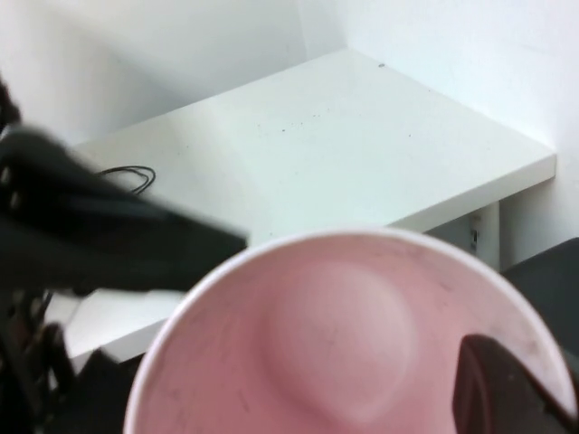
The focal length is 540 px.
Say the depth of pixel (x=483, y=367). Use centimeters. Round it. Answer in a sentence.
From where the picture was taken, pixel (x=483, y=367) is about 10 cm away.

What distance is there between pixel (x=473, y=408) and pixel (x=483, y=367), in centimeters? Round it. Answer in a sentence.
As the crow flies, pixel (x=473, y=408) to pixel (x=483, y=367) is 1 cm.

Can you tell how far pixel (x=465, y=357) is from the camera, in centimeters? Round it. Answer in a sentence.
Measured from the camera, pixel (x=465, y=357) is 11 cm away.

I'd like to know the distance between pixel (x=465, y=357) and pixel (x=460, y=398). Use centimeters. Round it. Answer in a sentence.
Measured in 3D, the distance from pixel (x=465, y=357) to pixel (x=460, y=398) is 1 cm.

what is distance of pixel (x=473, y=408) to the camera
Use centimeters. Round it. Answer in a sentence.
Pixel (x=473, y=408) lies at roughly 10 cm from the camera.

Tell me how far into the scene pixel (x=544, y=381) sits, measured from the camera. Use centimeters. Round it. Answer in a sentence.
The image puts pixel (x=544, y=381) at a depth of 10 cm.

